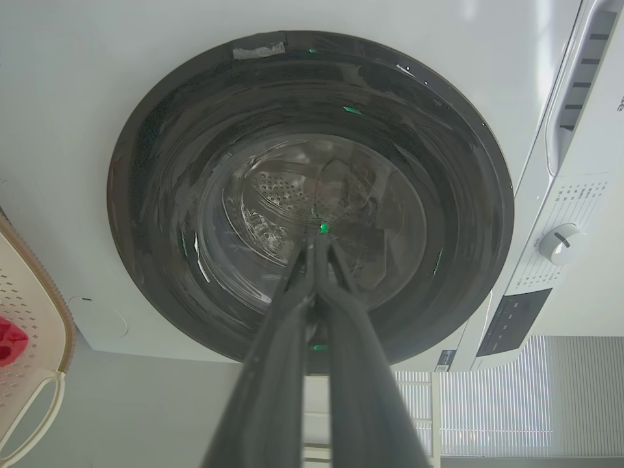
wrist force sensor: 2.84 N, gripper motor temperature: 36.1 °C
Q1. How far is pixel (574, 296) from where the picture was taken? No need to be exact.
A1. Around 568 millimetres.

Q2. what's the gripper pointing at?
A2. the front of a white washing machine

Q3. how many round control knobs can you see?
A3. there's one round knob.

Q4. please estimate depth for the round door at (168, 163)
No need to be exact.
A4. Around 368 millimetres.

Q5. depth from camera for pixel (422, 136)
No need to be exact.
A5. Around 327 millimetres.

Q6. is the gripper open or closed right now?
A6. it looks closed, with the fingertips together.

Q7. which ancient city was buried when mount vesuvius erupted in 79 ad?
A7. pompeii was buried by the eruption, along with nearby herculaneum.

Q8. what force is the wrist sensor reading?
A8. the wrist force sensor reads 2.84 N.

